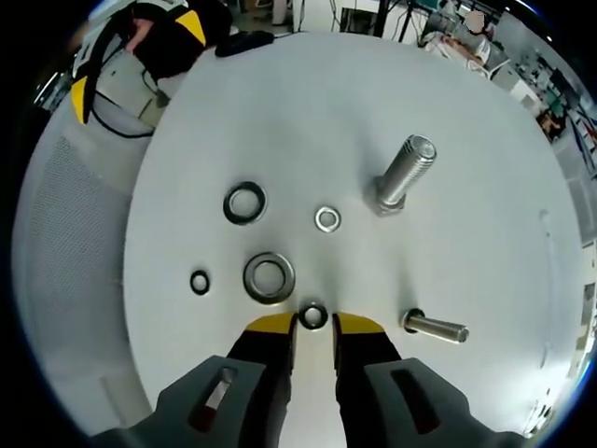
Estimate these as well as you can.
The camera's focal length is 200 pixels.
Which is nearer to the camera, would you say: the large upright bolt at column 402, row 175 or pixel column 202, row 88?
=> The large upright bolt at column 402, row 175.
Which is nearer to the camera, would you say: the small bolt at column 434, row 328 or pixel column 429, row 84?
=> The small bolt at column 434, row 328.
Which is nearer to the camera, would you say: pixel column 300, row 82 or pixel column 281, row 302?
=> Pixel column 281, row 302.
Which is nearer to the camera, would you say: pixel column 242, row 388 or pixel column 372, row 218?
=> Pixel column 242, row 388.
Tell me how far into the scene pixel column 273, row 147 sits, measured from the camera.
=> 161 millimeters.
What is the Euclidean distance between the large upright bolt at column 402, row 175 and the small bolt at column 434, row 328?
=> 89 millimeters.
Let me check the distance from pixel column 429, row 84 to pixel column 242, row 388.
=> 392 millimeters.
